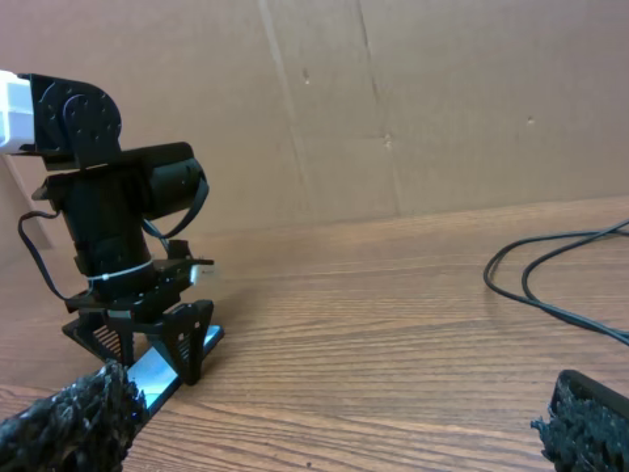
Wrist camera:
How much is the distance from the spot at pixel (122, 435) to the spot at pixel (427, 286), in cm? 40.0
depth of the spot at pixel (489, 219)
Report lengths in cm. 55.6
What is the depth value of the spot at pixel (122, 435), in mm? 92
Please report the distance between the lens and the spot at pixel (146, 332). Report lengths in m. 0.376
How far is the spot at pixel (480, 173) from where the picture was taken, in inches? 22.7
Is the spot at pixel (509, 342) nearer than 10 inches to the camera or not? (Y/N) N
